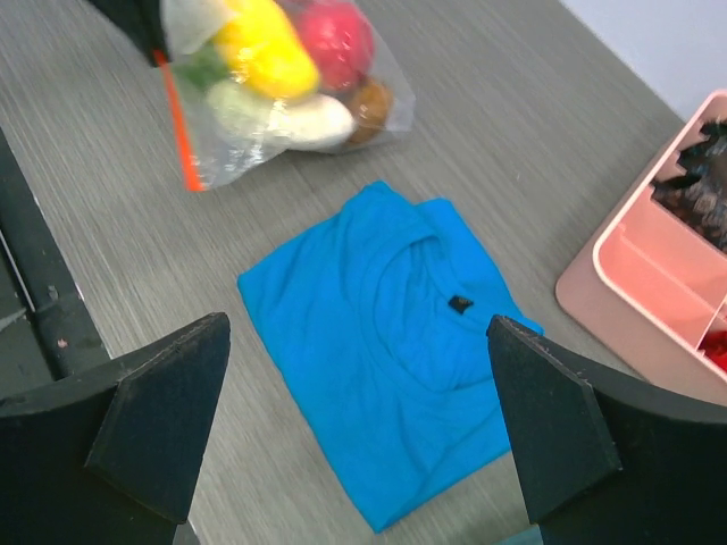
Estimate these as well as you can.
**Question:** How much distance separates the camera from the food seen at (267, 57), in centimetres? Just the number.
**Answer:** 33

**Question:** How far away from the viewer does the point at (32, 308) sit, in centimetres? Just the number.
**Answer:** 38

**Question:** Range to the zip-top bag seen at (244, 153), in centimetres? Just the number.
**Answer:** 34

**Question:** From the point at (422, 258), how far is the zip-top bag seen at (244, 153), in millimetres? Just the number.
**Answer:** 181

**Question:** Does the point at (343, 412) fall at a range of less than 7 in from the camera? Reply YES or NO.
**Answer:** NO

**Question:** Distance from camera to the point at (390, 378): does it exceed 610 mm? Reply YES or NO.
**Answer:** NO

